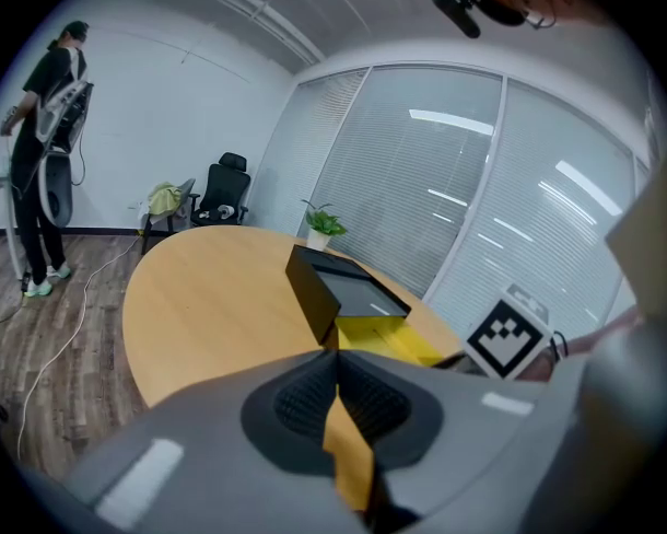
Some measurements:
Prompt: which of pixel 341,155 and pixel 245,192 does the camera see from farther away
Response: pixel 245,192

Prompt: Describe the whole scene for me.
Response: A gripper reaches over a light wooden table with a black and yellow box and a small green plant in a white pot. Behind the table are large glass panels with blinds, a white wall and some chairs, one with a greenish cloth on it. On the left, a person in dark clothes stands on the wood-look floor, wearing equipment on their back, and a white cable runs across the floor.

Prompt: What's the distance to the office chair seen at 229,189 from the camera position (cm)?
Response: around 168.7 cm

Prompt: So how far away from us is pixel 406,268 in this picture (cm)?
Response: around 89.5 cm

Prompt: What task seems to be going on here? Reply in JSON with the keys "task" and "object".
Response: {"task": "handling a box on a table with a gripper, possibly opening or closing it", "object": "black box with a yellow part"}

Prompt: Distance of pixel 257,273 from the lens (cm)?
Response: around 36.2 cm

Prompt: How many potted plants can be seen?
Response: There is one potted plant.

